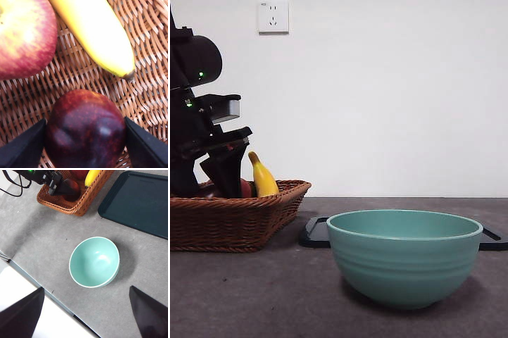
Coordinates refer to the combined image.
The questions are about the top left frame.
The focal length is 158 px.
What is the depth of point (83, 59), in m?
0.161
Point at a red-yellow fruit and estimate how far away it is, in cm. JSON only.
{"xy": [9, 34], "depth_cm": 8.8}
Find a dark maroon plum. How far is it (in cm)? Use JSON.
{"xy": [84, 129], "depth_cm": 9.3}
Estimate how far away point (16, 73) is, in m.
0.102
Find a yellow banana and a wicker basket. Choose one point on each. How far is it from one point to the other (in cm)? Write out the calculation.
Yellow banana: at (96, 38), depth ~ 12.4 cm
Wicker basket: at (159, 87), depth ~ 14.0 cm
Difference in the image plane ~ 6.8 cm
Depth difference = 14.0 - 12.4 = 1.6 cm
Distance = sqrt(difference in the image plane**2 + depth difference**2) = sqrt(6.8**2 + 1.6**2) = 7.0 cm
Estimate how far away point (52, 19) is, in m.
0.106
